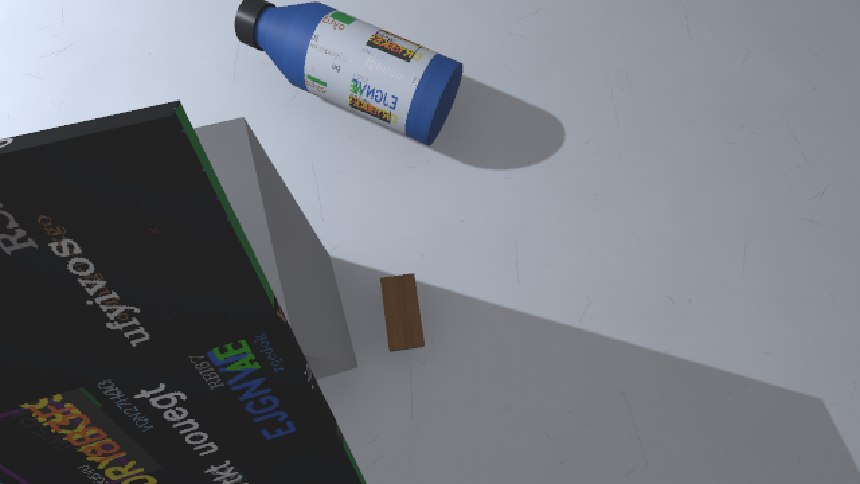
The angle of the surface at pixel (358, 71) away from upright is 53 deg.
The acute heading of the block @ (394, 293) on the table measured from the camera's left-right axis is 81 deg.
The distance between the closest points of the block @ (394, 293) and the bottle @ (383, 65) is 8.2 cm.
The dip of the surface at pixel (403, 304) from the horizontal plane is 0 deg.
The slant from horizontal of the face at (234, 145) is 0 deg.
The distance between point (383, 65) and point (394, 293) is 13.1 cm.
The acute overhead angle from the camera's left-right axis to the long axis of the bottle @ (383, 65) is 25 deg.
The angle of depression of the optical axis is 73 deg.
